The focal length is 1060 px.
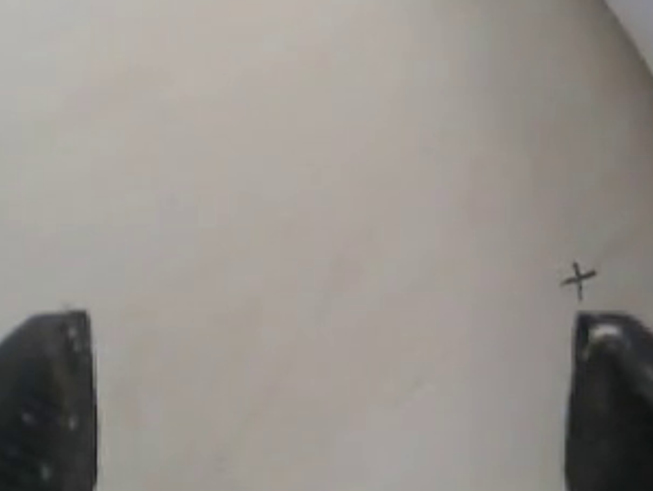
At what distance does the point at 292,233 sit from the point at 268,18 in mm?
60

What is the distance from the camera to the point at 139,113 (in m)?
0.281

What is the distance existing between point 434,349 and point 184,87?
97 millimetres

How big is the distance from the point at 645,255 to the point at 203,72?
0.131 m

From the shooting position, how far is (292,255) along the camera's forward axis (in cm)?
28.3

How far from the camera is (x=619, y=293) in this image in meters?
0.292

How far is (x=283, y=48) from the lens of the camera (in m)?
0.287

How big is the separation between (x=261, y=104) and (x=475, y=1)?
68 mm

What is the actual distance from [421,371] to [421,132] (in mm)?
64

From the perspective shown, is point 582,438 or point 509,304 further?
point 509,304

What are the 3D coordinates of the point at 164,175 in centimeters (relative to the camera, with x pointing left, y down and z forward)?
(4.3, -1.8, 28.0)

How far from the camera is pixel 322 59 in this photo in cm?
28.8

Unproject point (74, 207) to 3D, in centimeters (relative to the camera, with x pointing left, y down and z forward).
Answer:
(6.5, -1.0, 27.7)

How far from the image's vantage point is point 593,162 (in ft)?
0.967

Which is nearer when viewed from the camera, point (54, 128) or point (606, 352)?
point (606, 352)

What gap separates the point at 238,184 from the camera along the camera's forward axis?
11.13 inches

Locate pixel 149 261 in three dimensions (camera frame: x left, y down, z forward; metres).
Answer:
(0.046, 0.004, 0.278)

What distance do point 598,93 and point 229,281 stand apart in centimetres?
11.6

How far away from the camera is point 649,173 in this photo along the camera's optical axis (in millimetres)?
297

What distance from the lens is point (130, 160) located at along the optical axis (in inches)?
11.01
